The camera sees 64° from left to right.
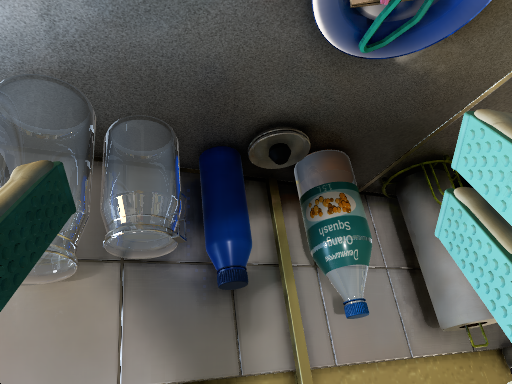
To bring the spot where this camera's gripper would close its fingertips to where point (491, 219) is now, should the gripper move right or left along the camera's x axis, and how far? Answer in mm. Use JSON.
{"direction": "right", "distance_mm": 65}

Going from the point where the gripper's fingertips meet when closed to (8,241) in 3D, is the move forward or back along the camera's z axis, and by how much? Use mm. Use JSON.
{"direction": "back", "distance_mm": 31}

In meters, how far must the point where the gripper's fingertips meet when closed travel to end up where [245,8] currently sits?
0.323

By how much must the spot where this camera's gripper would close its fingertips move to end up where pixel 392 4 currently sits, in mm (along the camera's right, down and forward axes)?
(129, -175, 257)

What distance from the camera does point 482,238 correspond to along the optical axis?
11.2 cm

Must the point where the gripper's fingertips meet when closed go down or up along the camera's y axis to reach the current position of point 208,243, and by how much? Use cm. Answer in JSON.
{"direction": "down", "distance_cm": 7.1}

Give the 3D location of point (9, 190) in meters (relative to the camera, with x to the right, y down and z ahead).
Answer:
(-0.066, 0.000, 0.109)

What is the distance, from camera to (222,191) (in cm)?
55.8

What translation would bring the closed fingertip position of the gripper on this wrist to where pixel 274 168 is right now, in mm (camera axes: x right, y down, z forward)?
(28, -33, 503)

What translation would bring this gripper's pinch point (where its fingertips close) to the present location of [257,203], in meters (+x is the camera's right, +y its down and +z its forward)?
(0.002, 0.023, 0.544)

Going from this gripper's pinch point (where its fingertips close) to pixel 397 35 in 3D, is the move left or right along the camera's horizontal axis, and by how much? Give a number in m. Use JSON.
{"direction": "right", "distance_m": 0.147}

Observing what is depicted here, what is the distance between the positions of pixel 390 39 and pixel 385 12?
0.041 meters

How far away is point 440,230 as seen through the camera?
136 mm

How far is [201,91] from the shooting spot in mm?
494

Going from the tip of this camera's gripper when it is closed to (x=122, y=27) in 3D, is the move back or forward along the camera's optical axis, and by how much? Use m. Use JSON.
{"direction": "forward", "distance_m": 0.270}

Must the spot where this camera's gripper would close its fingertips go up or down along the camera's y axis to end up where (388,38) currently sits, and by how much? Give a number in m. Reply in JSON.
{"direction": "up", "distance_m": 0.158}

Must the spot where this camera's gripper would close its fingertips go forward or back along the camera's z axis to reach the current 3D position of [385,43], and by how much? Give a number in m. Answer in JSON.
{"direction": "forward", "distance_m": 0.302}

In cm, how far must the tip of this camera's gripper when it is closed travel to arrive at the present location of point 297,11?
33.5

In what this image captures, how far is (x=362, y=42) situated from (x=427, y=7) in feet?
0.223

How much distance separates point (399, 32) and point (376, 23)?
3.6 cm
